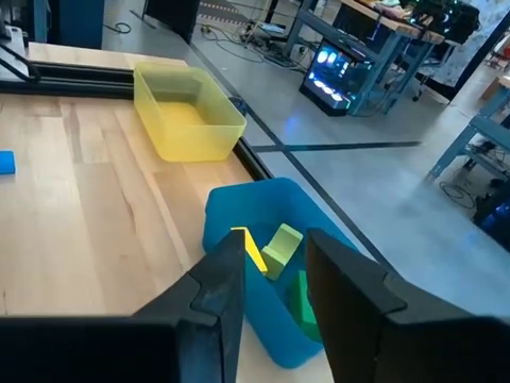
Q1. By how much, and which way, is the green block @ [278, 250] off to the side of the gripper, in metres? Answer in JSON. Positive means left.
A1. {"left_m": -0.034}

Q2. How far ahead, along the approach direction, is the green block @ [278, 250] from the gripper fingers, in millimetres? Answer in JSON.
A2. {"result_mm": 237}

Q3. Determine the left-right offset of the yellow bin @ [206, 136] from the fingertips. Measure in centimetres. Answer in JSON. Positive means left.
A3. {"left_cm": 5.4}

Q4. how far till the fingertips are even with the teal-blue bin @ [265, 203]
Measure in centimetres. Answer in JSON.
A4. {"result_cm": 29.5}

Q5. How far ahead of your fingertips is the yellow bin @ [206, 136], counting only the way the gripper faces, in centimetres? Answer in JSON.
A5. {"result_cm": 37.6}

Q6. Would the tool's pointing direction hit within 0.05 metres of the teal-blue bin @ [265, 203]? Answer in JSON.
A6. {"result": false}

